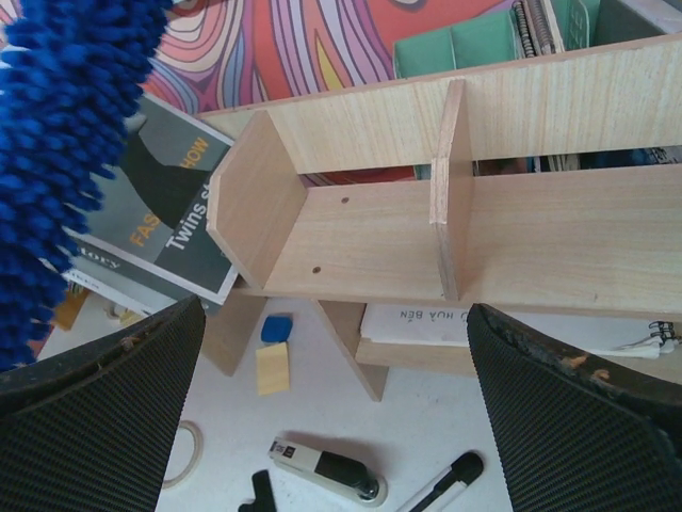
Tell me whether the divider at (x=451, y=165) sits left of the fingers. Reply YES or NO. NO
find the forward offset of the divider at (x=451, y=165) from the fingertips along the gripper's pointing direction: 144 millimetres
